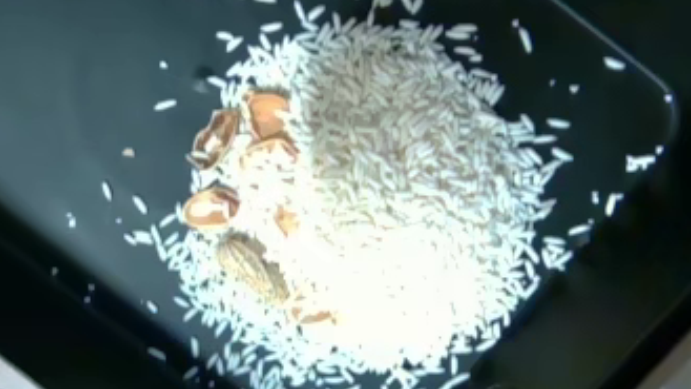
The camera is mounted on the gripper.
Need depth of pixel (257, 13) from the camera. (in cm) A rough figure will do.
21cm
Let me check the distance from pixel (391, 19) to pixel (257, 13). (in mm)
41mm
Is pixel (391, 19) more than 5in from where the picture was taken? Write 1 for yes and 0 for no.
1
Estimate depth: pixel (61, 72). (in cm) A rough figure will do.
21cm
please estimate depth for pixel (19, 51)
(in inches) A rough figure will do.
8in
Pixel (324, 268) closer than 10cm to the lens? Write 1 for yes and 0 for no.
0
